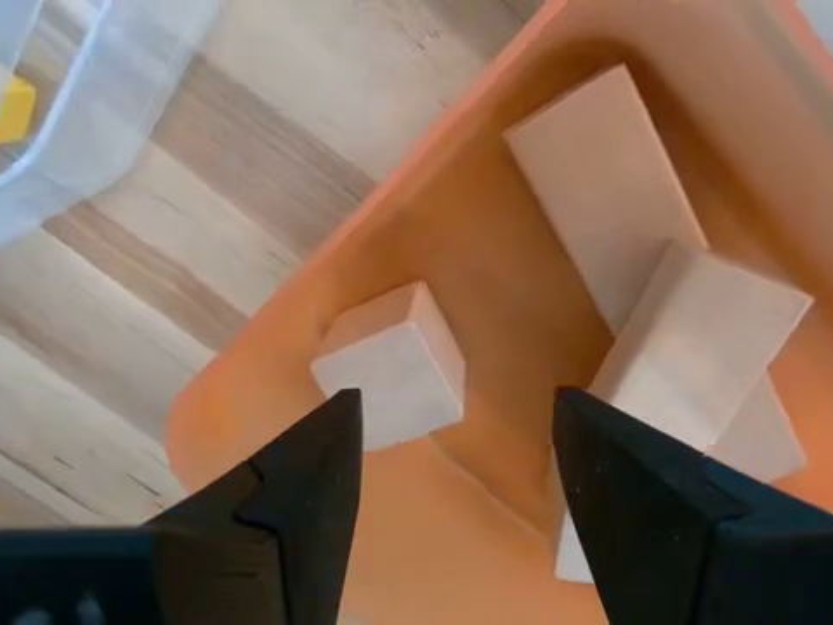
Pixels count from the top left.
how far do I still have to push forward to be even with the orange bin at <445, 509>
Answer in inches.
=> 2.4 in ahead.
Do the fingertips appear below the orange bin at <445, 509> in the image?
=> No.
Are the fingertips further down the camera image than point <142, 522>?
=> No.
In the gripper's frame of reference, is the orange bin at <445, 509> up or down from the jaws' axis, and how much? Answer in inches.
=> It's 2.9 in down.
